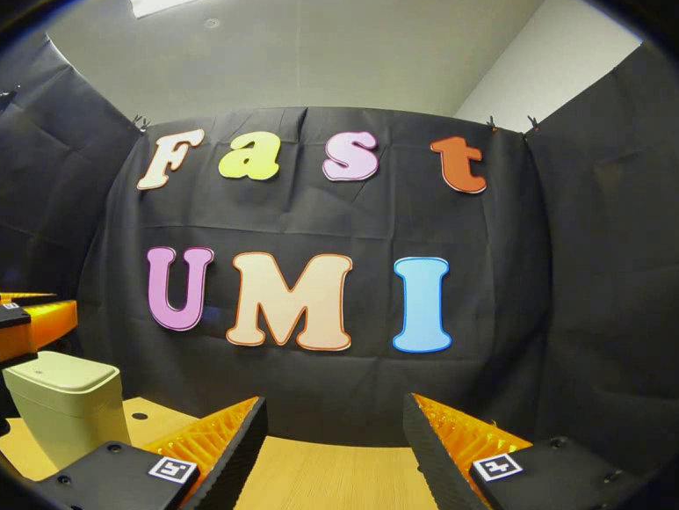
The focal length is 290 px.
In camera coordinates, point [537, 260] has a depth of 28 inches.
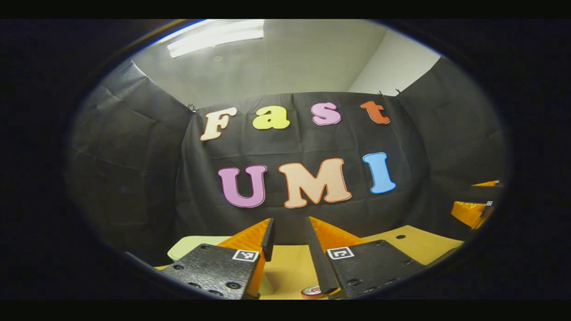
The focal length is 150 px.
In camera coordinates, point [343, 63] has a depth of 61 inches.
